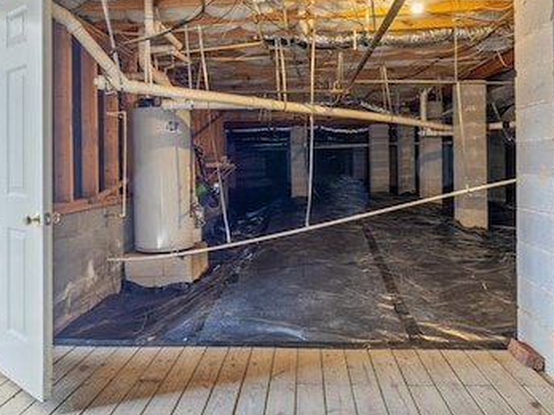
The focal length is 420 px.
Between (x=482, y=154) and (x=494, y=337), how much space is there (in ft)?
12.3

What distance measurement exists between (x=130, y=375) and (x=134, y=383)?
0.28 ft

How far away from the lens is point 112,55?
300 centimetres

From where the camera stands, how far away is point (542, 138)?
2042 millimetres

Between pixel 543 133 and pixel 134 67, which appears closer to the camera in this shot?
pixel 543 133

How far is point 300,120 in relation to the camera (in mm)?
8996

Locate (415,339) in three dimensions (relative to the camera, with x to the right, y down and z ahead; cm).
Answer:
(81, 76, 256)

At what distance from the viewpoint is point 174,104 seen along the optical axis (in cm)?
368

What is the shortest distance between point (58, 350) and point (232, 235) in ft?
12.6

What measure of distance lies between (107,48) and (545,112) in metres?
3.27

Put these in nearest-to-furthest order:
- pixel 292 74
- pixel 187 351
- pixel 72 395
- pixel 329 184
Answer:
pixel 72 395 → pixel 187 351 → pixel 292 74 → pixel 329 184

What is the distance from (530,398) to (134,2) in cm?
324

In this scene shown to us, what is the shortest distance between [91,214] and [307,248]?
246 centimetres

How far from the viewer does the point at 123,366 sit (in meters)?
2.20

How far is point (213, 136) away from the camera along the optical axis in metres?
7.09

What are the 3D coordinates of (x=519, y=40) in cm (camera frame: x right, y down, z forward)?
(131, -91, 222)

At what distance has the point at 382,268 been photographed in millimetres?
4056

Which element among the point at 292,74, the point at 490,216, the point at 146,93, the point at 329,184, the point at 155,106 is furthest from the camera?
the point at 329,184

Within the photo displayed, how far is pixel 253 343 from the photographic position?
2.45 m

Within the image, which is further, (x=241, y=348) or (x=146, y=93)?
(x=146, y=93)

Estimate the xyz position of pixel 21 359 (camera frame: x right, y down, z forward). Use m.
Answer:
(-1.14, 0.67, 1.93)

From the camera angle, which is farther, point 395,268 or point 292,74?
point 292,74

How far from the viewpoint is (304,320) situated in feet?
9.54
